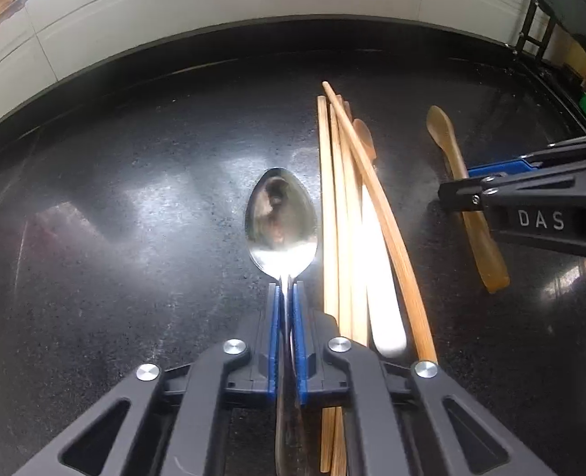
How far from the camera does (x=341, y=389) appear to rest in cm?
6.8

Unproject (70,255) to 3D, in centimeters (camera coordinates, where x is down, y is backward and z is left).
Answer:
(1.3, -13.9, 14.5)

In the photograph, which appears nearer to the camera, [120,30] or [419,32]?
[120,30]

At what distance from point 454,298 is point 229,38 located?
0.29m

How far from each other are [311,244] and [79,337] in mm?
142

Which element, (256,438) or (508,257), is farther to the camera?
(508,257)

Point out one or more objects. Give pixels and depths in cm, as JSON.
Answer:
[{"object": "steel spoon", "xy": [281, 221], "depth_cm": 13.6}, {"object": "black speckled counter", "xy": [123, 248], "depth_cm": 14.2}]

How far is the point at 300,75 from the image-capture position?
0.22 metres

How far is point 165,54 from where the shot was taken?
0.714 feet

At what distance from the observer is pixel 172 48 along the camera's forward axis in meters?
0.21

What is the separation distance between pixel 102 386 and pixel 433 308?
0.580ft

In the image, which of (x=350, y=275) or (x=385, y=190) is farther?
(x=385, y=190)

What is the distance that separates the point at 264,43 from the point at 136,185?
7.77 inches

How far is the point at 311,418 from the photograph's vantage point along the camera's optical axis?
0.335 ft

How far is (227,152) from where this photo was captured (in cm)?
17.6

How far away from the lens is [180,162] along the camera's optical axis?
173mm

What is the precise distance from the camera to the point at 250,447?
0.315 feet

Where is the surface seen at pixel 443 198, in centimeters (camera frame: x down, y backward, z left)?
(-2.2, -14.6, -8.9)
